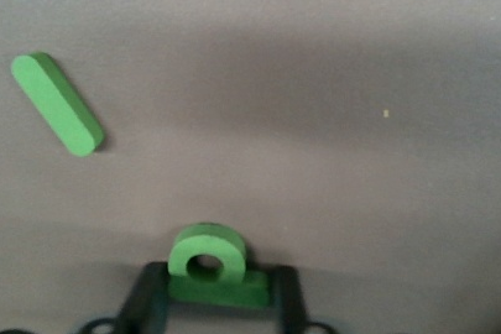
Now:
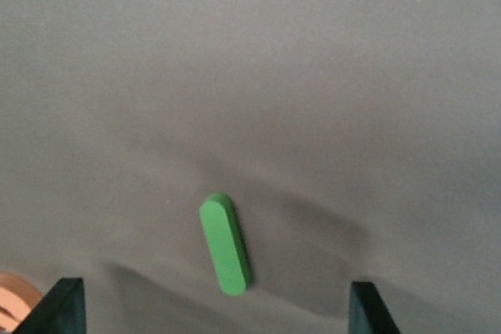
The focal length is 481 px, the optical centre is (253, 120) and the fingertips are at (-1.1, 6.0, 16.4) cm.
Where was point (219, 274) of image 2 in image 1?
[60, 134]
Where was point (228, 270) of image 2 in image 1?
[69, 128]
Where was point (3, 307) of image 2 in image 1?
out of view
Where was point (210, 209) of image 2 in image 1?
[23, 67]
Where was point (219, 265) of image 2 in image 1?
[56, 124]
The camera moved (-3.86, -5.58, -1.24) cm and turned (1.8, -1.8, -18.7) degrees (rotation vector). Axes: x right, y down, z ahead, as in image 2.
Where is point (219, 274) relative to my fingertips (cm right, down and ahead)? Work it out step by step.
Match in image 1: (60, 134)
Lens distortion: small
With the camera's turn undone = (60, 134) rotated by (-1.8, 1.8, 18.7) degrees = (80, 89)
Shift in y = 89 - 274 = -185 px
Pixels from centre = 89 - 120 = -31 px
Depth = (focal length * move down - pixels from centre * move ahead) / shift = (481 * (-5.58) - (-31) * (-1.24)) / (-185) = (-2683.98 - 38.44) / (-185) = -2722.42 / (-185) = 14.7 cm
Right of the camera = (x - centre x) * depth / focal length = (219 - 253) * 14.7 / 481 = -1.0 cm
Down from the camera = (y - centre y) * depth / focal length = (274 - 120) * 14.7 / 481 = 4.7 cm
Offset = (right, down, depth) - fingertips = (-1.0, 4.7, 14.7) - (-1.1, 6.0, 16.4) = (0.1, -1.3, -1.7) cm
Would closing now pinch that exact spot? maybe
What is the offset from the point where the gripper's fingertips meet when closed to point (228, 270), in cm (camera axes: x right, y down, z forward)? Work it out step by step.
Match in image 1: (69, 128)
Lens distortion: small
With the camera's turn undone = (69, 128) rotated by (-1.8, 1.8, 18.7) degrees = (91, 86)
Shift in y = 86 - 270 = -184 px
Pixels from centre = 86 - 120 = -34 px
Depth = (focal length * move down - pixels from centre * move ahead) / shift = (481 * (-5.58) - (-34) * (-1.24)) / (-184) = (-2683.98 - 42.16) / (-184) = -2726.14 / (-184) = 14.8 cm
Right of the camera = (x - centre x) * depth / focal length = (228 - 253) * 14.8 / 481 = -0.8 cm
Down from the camera = (y - centre y) * depth / focal length = (270 - 120) * 14.8 / 481 = 4.6 cm
Offset = (right, down, depth) - fingertips = (-0.8, 4.6, 14.8) - (-1.1, 6.0, 16.4) = (0.3, -1.4, -1.6) cm
Would closing now pinch that exact spot? maybe
